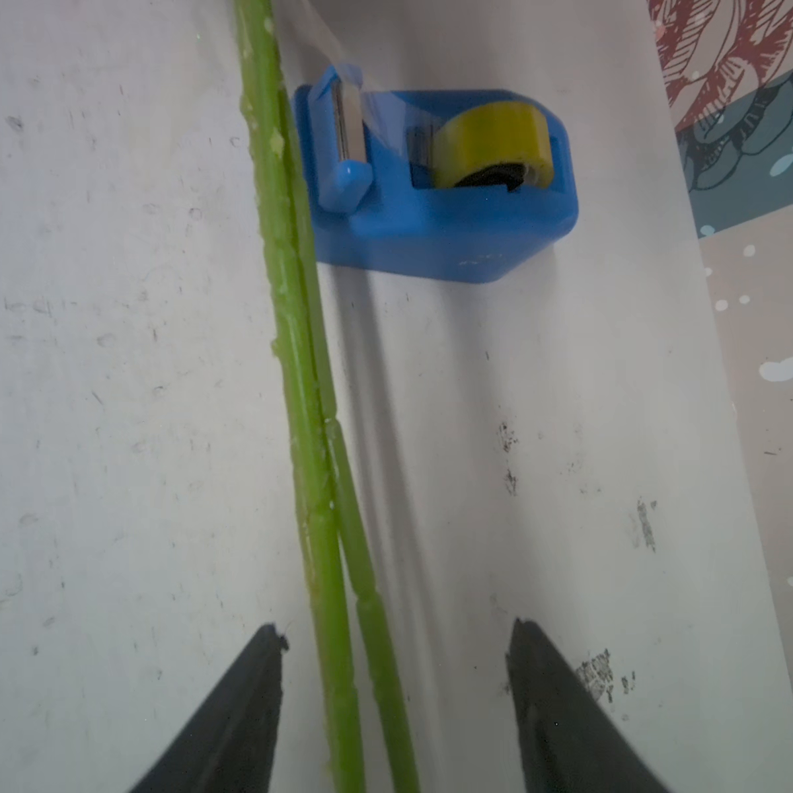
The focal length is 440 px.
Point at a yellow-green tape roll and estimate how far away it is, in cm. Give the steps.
Location: (490, 147)
Edges: (430, 147), (549, 143)
Apparent size = sqrt((549 - 430)^2 + (147 - 143)^2) = 119 px
Actual size ≈ 4.2 cm
Distance = focal length * actual size / apparent size = 440 * 4.2 / 119 = 15.5 cm
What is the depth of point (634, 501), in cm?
26.6
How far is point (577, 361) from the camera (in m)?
0.253
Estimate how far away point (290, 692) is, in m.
0.152
